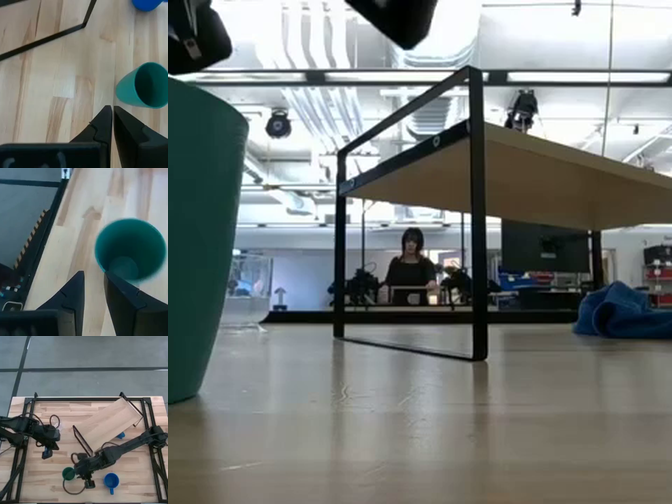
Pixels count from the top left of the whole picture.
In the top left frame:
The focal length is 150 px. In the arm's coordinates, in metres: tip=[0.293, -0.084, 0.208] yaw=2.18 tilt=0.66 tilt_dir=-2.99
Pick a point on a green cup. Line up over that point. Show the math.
Green cup: pixel (145, 86)
Spot straight below the gripper: (69, 117)
Error right in the image ≈ 0.152 m
Error up in the image ≈ 0.067 m
Image right, in the arm's axes = (cos(yaw), sin(yaw)) = (cos(2.18), sin(2.18)) = (-0.572, 0.820)
Image up, in the arm's axes = (-sin(yaw), cos(yaw)) = (-0.820, -0.572)
Move = error right × image right + error up × image up = 0.152 × (-0.572, 0.820) + 0.067 × (-0.820, -0.572) = (-0.142, 0.086) m
Target = tip + move = (0.293, -0.084) + (-0.142, 0.086) = (0.151, 0.002) m
Distance to move = √((-0.142)² + 0.086²) = 0.166 m
Lined up before the move (within 0.02 m)? 0.166 ≥ 0.02, so no
